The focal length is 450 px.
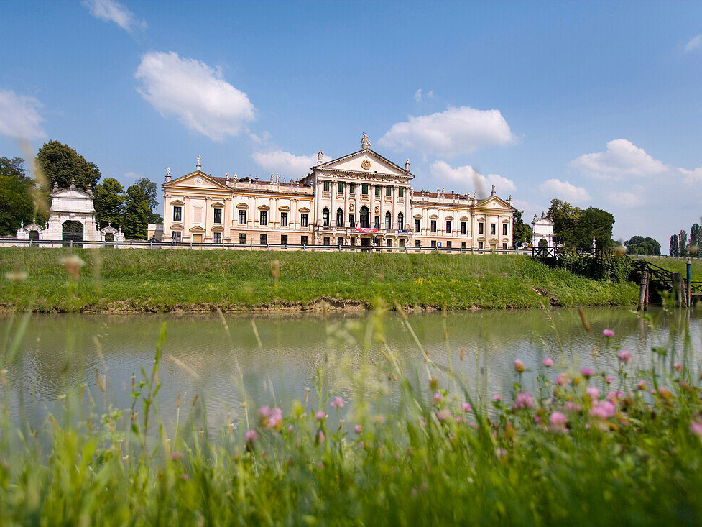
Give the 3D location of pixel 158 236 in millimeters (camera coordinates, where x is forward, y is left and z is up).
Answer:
(48070, 20605, 2926)

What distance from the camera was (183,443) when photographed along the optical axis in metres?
2.78

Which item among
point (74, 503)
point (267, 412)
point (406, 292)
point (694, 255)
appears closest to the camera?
point (74, 503)

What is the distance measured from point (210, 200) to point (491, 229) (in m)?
32.4

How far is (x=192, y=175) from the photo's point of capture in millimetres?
44344

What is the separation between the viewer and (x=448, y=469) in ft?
6.62

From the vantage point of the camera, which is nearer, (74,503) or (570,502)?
(570,502)

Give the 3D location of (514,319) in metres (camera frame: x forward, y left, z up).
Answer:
(15.08, -5.56, -1.90)

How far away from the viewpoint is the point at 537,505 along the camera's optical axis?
1.73m

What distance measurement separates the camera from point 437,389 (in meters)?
2.50

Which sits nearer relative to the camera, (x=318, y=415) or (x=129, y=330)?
(x=318, y=415)

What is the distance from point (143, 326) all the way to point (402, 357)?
8902 millimetres

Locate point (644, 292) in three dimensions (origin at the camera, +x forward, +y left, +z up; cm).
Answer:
(1867, -1241, -124)

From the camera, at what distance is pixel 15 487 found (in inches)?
77.9

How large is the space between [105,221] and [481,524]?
2277 inches

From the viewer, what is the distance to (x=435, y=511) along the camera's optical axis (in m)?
1.59

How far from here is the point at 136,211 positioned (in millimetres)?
54142

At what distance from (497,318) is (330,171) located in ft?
116

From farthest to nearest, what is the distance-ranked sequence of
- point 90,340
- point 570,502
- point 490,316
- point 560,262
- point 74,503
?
point 560,262, point 490,316, point 90,340, point 74,503, point 570,502

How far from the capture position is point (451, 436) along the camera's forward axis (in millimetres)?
2561

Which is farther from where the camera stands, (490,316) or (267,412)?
(490,316)

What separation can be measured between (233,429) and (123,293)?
1429cm

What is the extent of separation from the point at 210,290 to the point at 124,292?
10.0 ft
